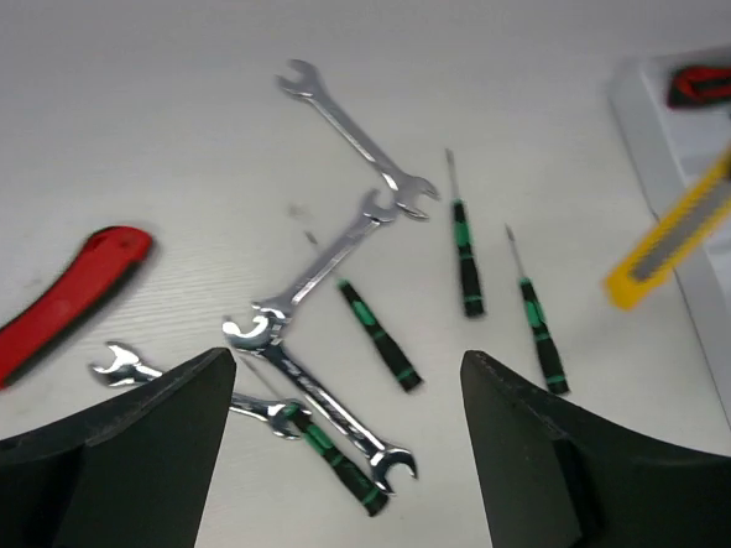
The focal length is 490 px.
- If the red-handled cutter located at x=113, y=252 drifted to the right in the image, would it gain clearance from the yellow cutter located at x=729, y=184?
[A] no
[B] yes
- A
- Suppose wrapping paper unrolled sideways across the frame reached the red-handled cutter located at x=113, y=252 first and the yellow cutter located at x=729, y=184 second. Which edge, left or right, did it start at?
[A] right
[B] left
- B
